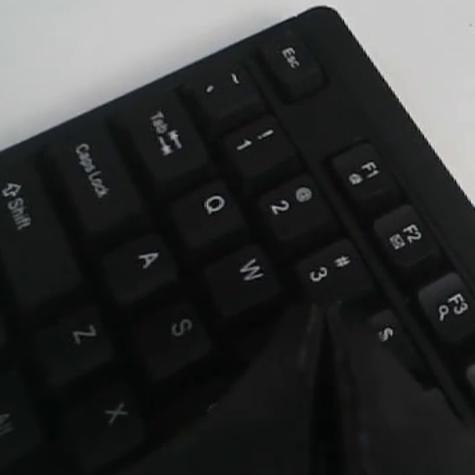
Relative to the gripper, the keyboard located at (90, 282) is on the left.
The camera depth at the keyboard is 0.153 m.
